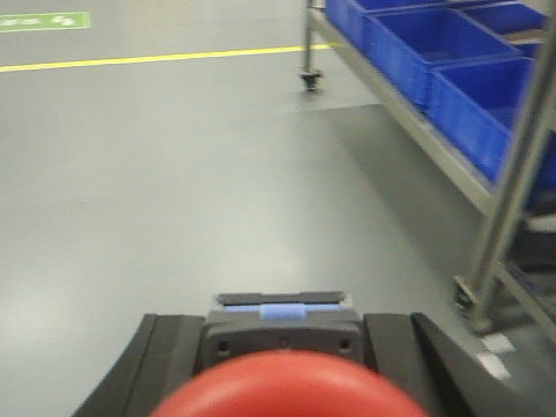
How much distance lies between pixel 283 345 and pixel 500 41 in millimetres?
1881

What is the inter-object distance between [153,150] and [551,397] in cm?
156.3

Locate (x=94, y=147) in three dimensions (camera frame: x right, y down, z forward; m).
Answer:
(-0.702, -0.233, 2.202)

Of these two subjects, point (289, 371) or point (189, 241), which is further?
point (189, 241)

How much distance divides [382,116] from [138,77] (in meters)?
1.158

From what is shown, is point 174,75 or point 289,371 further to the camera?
point 174,75

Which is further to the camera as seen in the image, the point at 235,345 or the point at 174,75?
the point at 174,75

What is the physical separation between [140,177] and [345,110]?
977 millimetres

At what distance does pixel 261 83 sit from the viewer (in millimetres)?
2705

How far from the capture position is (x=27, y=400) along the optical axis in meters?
1.331

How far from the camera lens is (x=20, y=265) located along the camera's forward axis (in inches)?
66.14

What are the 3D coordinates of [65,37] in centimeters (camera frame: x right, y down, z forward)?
(-112.8, -90.9, 306.2)

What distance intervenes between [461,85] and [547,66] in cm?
56.3

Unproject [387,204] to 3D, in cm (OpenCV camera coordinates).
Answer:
(37.8, -1.4, 197.3)

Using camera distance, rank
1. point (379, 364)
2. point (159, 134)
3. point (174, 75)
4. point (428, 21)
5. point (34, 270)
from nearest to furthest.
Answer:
point (379, 364), point (34, 270), point (428, 21), point (159, 134), point (174, 75)

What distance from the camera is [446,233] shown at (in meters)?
1.853

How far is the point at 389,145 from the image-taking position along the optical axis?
2.293 metres

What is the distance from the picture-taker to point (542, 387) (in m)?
1.388

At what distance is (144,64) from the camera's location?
9.292 feet

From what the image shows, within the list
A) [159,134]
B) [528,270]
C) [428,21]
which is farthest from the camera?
[159,134]

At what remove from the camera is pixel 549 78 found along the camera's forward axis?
1.111 m

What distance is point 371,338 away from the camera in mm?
116

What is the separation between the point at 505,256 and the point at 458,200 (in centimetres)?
67.8
